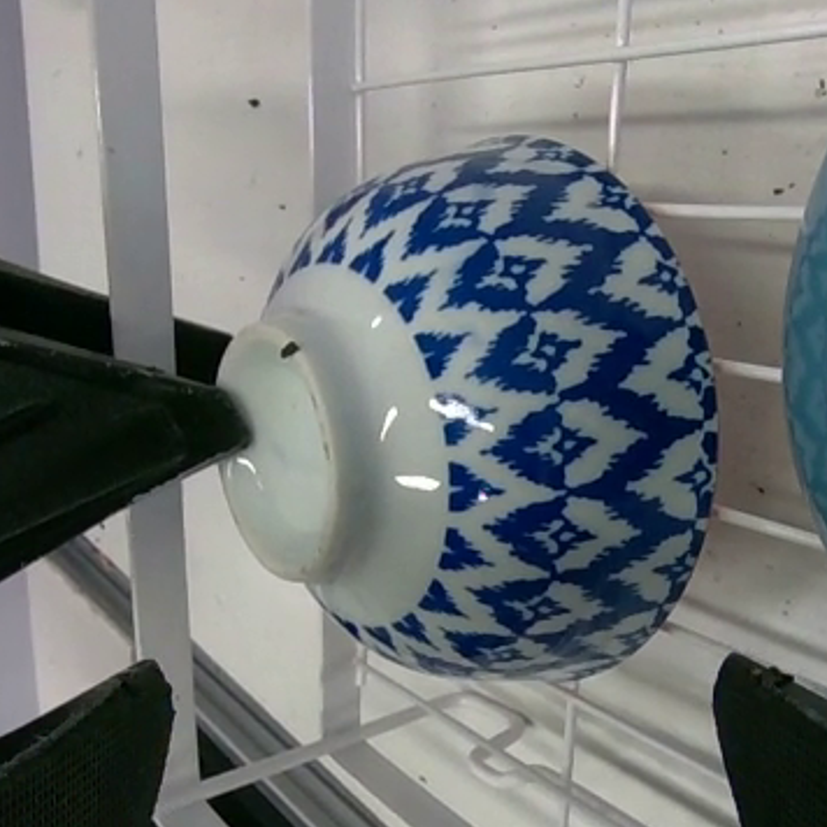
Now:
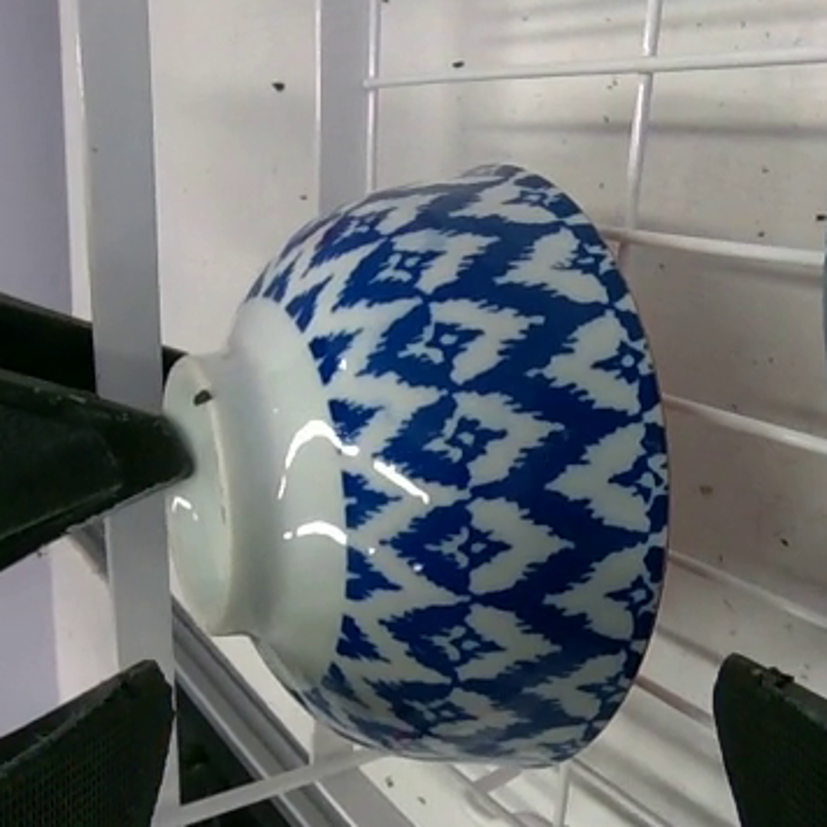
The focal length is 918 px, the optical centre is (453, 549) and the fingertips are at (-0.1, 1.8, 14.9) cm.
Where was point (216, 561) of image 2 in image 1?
[286, 513]
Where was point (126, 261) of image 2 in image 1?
[144, 250]
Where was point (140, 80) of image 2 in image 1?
[151, 84]
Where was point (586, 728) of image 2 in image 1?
[610, 661]
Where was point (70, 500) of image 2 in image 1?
[137, 471]
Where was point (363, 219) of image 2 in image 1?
[406, 184]
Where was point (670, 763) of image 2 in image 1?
[661, 709]
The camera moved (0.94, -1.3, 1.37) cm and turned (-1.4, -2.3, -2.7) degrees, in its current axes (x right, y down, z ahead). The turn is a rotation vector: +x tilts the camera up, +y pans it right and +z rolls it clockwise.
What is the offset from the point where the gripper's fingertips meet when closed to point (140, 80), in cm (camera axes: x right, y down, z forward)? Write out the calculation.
In image 1: (151, 84)
Lens distortion: small
Corrected for the turn = (151, 84) rotated by (1.4, 2.3, 2.7) degrees = (210, 48)
Disparity in x = 210 - 140 = 70 px
Pixels from centre = 210 - 453 = -243 px
Depth = (focal length × move right - pixels from centre × move ahead) / disparity = (918 × 0.94 - (-243) × 1.37) / 70 = (862.92 - (-332.91)) / 70 = 1195.83 / 70 = 17.1 cm
Right of the camera ≈ -5.9 cm
Down from the camera ≈ -8.9 cm
Offset = (right, down, depth) - fingertips = (-5.9, -8.9, 17.1) - (-0.1, 1.8, 14.9) = (-5.8, -10.7, 2.2) cm
Would the fingertips close on that exact spot? no
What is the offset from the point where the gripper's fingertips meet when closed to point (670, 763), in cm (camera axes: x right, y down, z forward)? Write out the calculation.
In image 1: (661, 709)
Lens distortion: small
Corrected for the turn = (661, 709) rotated by (1.4, 2.3, 2.7) degrees = (692, 698)
Disparity in y = 698 - 763 = -65 px
Pixels from centre = 698 - 549 = 149 px
Depth = (focal length × move down - pixels from centre × move ahead) / disparity = (918 × (-1.3) - 149 × 1.37) / (-65) = (-1193.4 - 204.13) / (-65) = -1397.53 / (-65) = 21.5 cm
Right of the camera = (x - centre x) × depth / focal length = (670 - 453) × 21.5 / 918 = 5.1 cm
Down from the camera = (y - centre y) × depth / focal length = (763 - 549) × 21.5 / 918 = 5.0 cm
Offset = (right, down, depth) - fingertips = (5.1, 5.0, 21.5) - (-0.1, 1.8, 14.9) = (5.2, 3.2, 6.6) cm
Would the fingertips close on that exact spot? no
